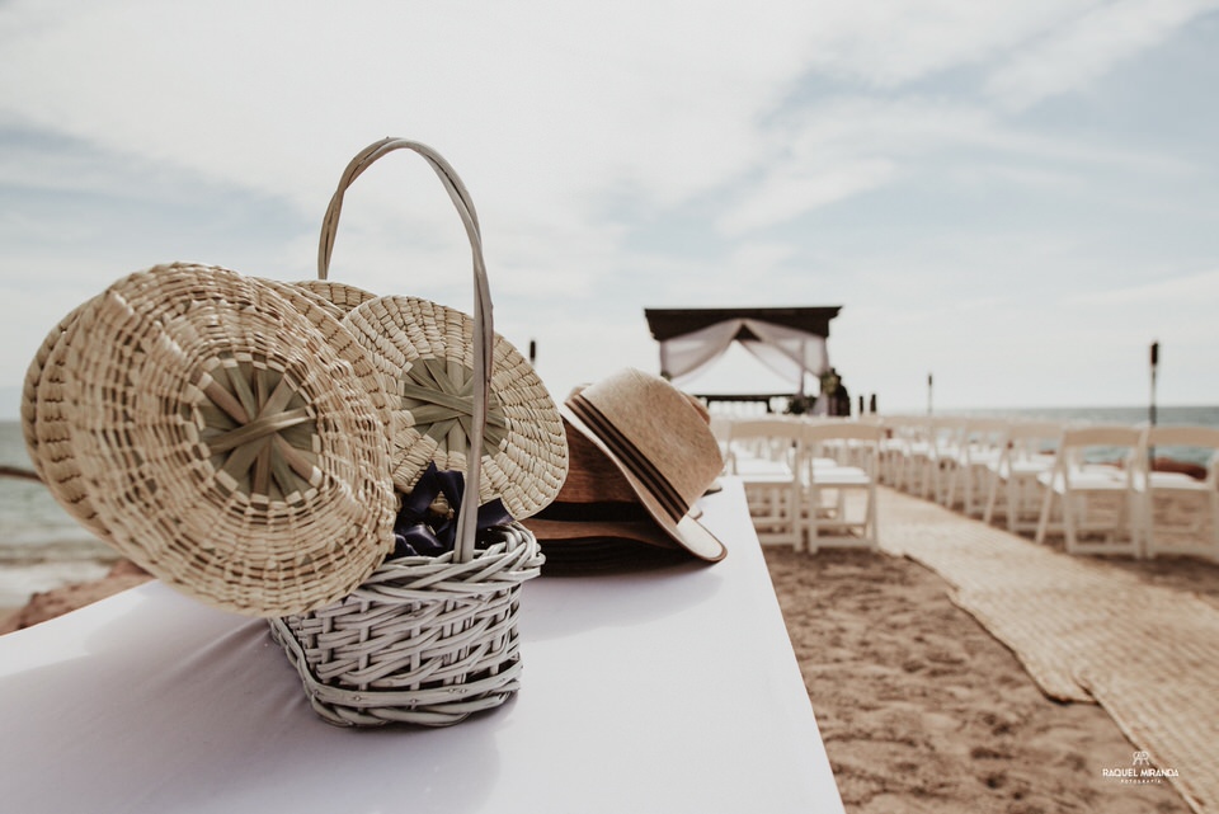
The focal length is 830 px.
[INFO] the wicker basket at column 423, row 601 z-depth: 52.3 centimetres
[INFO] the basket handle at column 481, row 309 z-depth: 57.4 centimetres
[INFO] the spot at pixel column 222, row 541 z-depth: 47.6 centimetres
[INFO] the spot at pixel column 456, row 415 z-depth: 76.1 centimetres
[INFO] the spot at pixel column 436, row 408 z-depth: 75.0 centimetres
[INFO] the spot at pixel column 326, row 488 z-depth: 51.9 centimetres
